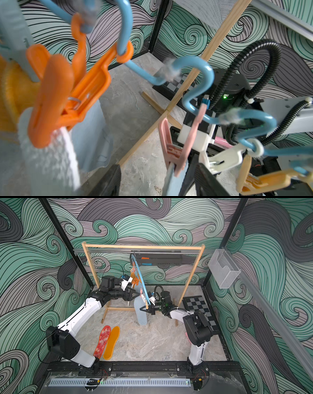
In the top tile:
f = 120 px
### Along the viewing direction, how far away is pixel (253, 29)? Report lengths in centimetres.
51.3 centimetres

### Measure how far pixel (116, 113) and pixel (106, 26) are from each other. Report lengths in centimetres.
32.3 centimetres

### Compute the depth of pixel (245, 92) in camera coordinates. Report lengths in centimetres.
19.7 centimetres

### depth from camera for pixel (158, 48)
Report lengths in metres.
0.807 metres

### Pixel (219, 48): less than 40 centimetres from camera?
no

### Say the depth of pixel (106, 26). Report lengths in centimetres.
47.2 centimetres

